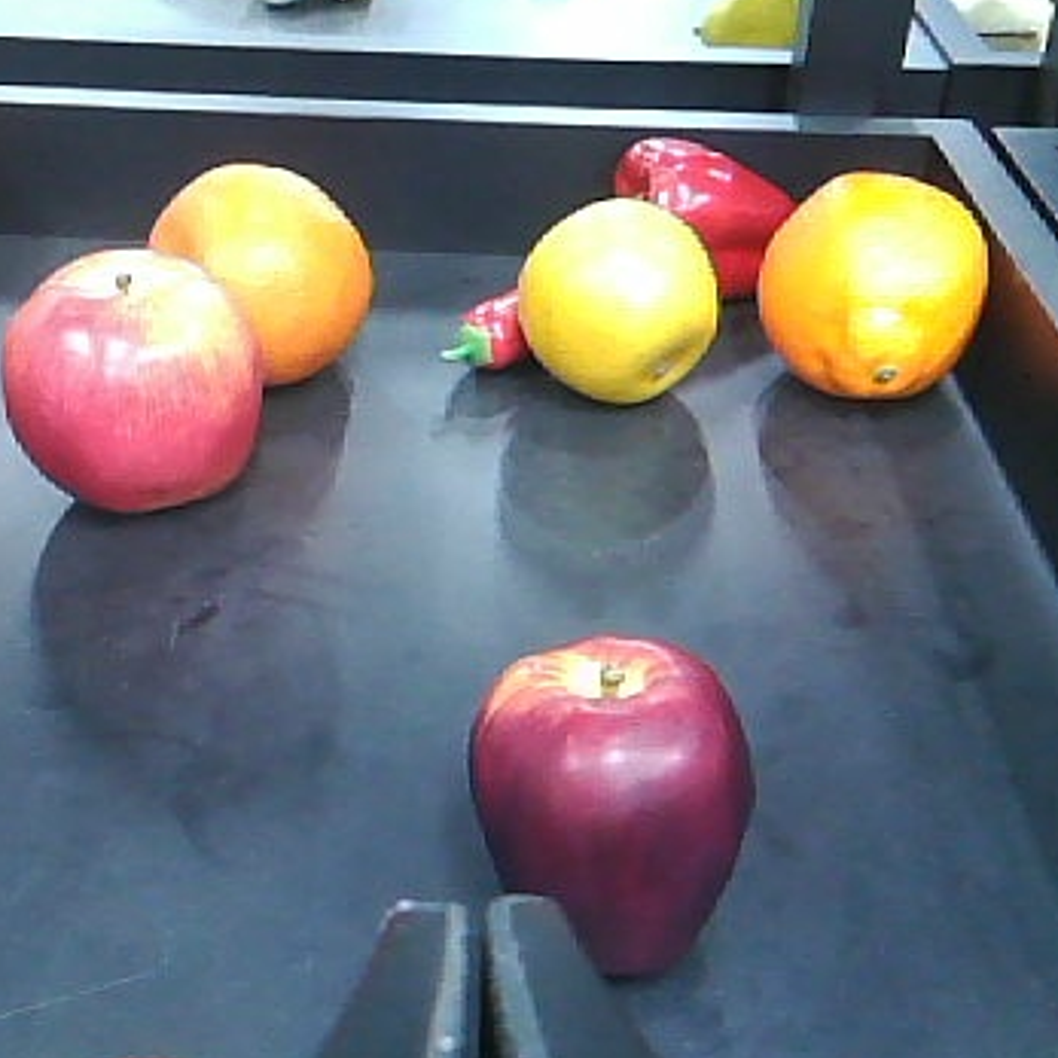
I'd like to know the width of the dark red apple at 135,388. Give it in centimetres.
9.2 centimeters.

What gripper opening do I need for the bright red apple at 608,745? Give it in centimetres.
7.0 centimeters.

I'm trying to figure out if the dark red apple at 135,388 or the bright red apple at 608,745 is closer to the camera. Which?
The bright red apple.

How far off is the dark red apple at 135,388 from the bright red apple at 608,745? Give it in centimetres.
25.5 centimeters.

